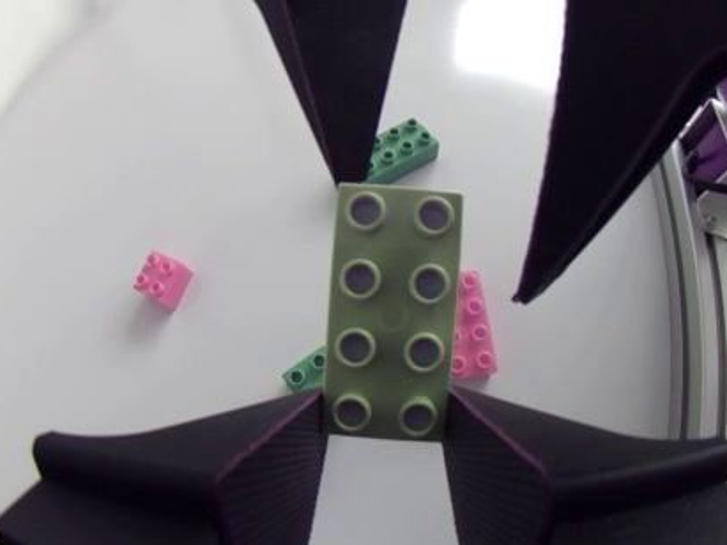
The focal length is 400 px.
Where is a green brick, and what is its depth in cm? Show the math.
Location: (393, 275)
Endpoints: (382, 437), (401, 189)
Apparent span = √((401 - 382)² + (437 - 189)²) = 249 px
Real span ≈ 6.1 cm
Depth = focal length · real span / apparent span = 400 · 6.1 / 249 = 9.8 cm
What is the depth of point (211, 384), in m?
0.241
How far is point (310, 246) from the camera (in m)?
0.271
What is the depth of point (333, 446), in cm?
22.6
